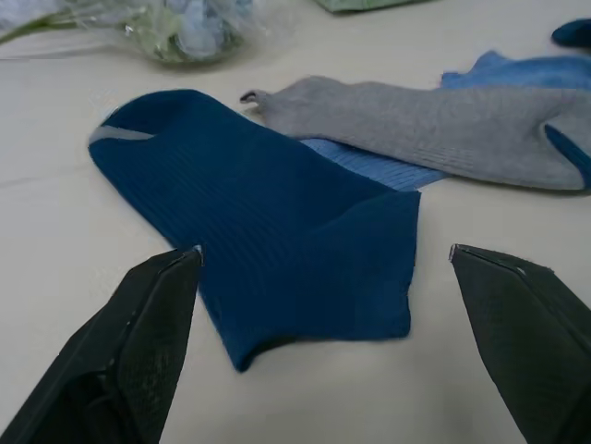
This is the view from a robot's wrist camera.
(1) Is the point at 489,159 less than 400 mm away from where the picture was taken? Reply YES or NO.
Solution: YES
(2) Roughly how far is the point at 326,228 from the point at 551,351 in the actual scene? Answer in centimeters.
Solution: 9.2
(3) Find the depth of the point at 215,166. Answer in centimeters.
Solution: 18.8
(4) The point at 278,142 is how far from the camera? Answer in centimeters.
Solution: 18.7
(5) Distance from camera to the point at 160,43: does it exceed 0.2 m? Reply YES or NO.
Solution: YES
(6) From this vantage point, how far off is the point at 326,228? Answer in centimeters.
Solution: 14.7
